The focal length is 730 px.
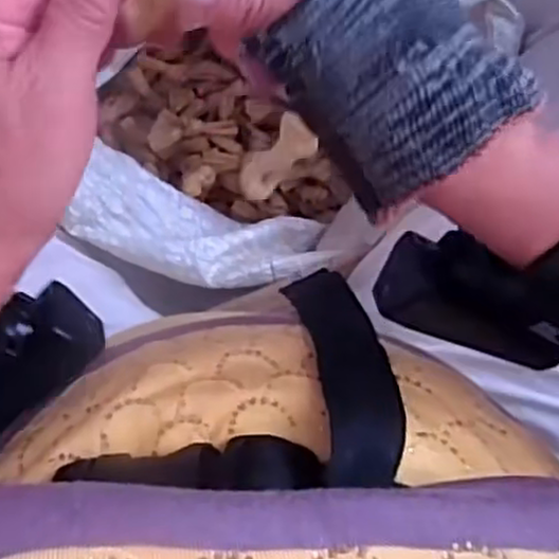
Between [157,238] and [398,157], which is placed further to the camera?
[157,238]

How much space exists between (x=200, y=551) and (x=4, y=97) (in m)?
0.136

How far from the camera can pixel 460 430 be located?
290mm

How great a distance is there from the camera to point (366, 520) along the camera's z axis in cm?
21.1

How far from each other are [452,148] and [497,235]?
0.040 m

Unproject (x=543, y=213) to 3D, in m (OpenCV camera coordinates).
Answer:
(0.079, -0.023, 0.241)

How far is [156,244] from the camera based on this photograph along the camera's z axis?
0.460 meters

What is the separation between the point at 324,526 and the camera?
0.682 ft

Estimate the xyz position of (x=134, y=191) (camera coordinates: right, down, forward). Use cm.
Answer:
(-9.8, -6.0, 47.8)

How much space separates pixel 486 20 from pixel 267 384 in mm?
343

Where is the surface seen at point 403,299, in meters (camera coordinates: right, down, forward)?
(0.046, 0.005, 0.301)

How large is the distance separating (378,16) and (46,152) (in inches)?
4.29

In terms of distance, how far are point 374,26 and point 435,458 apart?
14.7cm

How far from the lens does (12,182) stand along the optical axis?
21.6 cm

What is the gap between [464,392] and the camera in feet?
1.026

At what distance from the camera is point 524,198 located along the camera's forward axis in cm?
23.9

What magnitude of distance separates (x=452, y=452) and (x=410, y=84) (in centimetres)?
13.3

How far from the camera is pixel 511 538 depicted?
214 millimetres

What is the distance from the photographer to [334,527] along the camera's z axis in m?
0.208

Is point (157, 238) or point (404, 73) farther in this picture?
point (157, 238)
